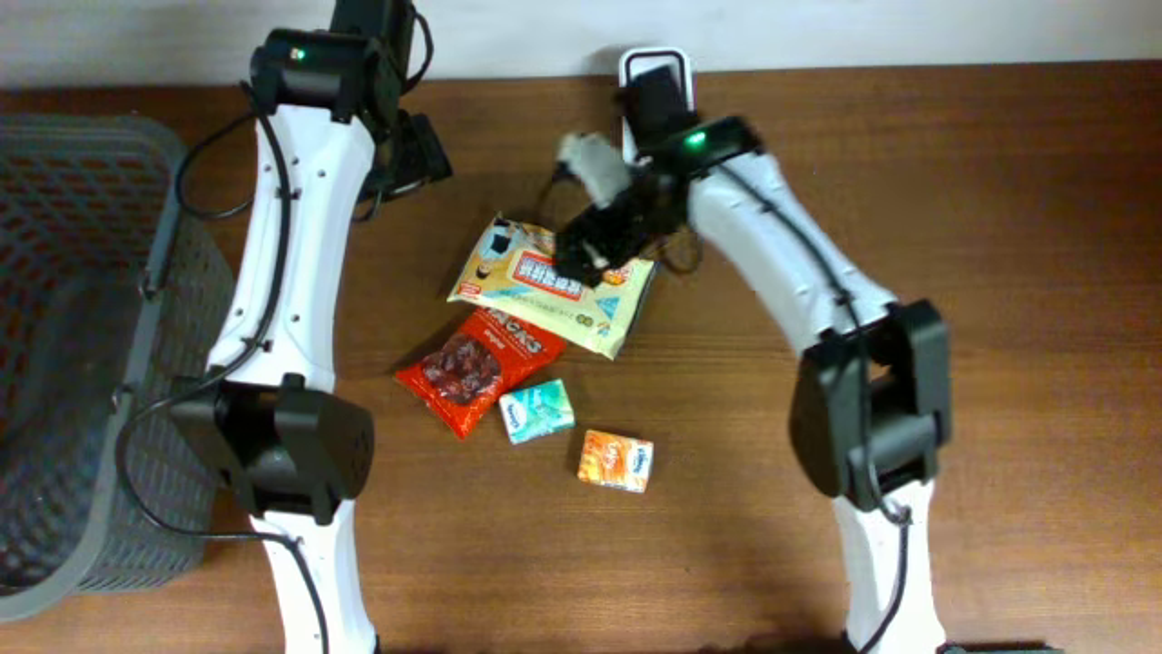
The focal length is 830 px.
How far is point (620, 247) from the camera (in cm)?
80.3
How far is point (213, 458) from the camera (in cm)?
52.4
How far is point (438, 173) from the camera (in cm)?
74.6
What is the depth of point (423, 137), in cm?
74.8
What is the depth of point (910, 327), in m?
0.523
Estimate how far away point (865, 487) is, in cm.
55.7
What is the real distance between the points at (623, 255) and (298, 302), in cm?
37.3
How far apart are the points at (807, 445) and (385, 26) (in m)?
0.433
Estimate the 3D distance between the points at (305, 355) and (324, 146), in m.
0.134
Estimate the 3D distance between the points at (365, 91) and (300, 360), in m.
0.182
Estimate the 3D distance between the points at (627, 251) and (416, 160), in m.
0.218
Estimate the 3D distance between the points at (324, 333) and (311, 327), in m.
0.019
